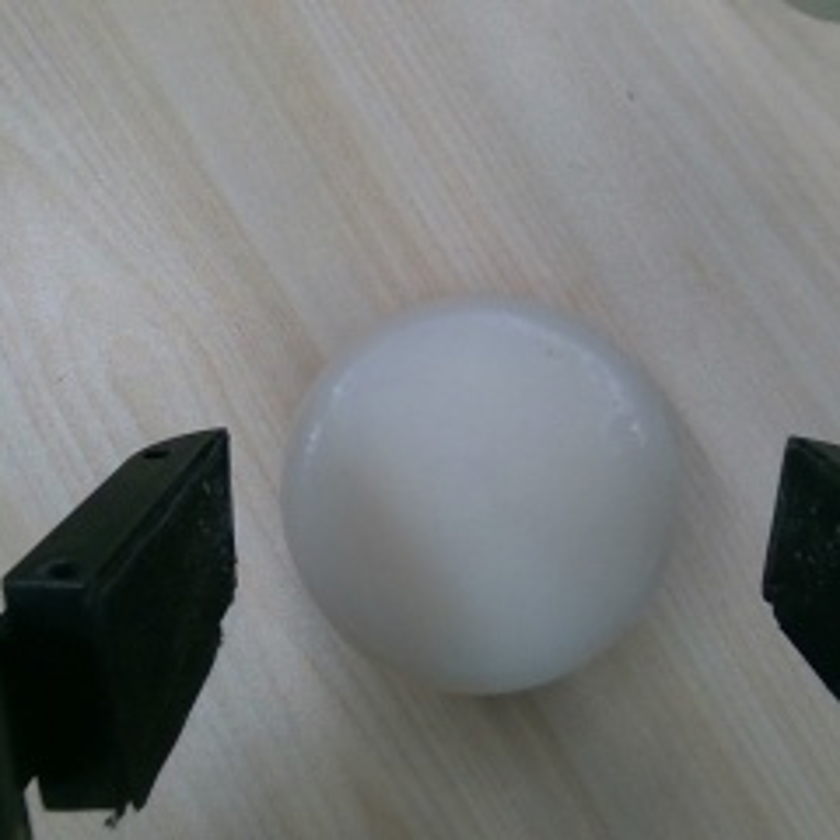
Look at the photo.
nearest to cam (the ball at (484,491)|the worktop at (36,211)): The ball
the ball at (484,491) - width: 0.062 meters
